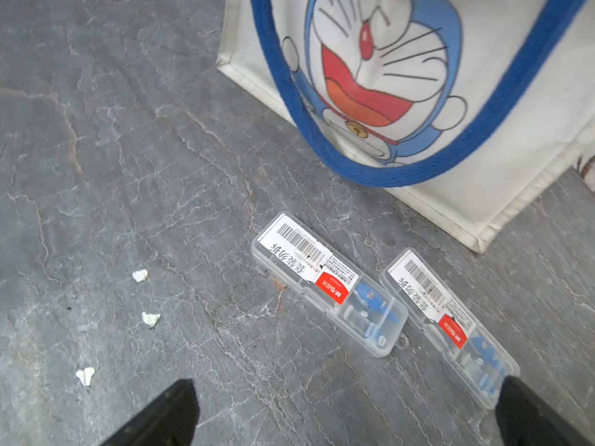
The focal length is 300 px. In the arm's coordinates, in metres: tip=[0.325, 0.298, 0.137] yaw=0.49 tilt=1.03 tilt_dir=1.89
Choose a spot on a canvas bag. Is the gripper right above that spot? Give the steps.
Canvas bag: at (434, 69)
Spot straight below the gripper: (290, 412)
Error right in the picture ≈ 0.044 m
Error up in the picture ≈ 0.146 m
Picture right, in the arm's axes = (cos(yaw), sin(yaw)) = (cos(0.49), sin(0.49)) = (0.882, 0.471)
Picture up, in the arm's axes = (-sin(yaw), cos(yaw)) = (-0.471, 0.882)
Move = error right × picture right + error up × picture up = 0.044 × (0.882, 0.471) + 0.146 × (-0.471, 0.882) = (-0.030, 0.149) m
Goal = tip + move = (0.325, 0.298) + (-0.030, 0.149) = (0.295, 0.447) m
Length of the move = √((-0.030)² + 0.149²) = 0.152 m
Lined up (within 0.02 m)? 0.152 ≥ 0.02, so no
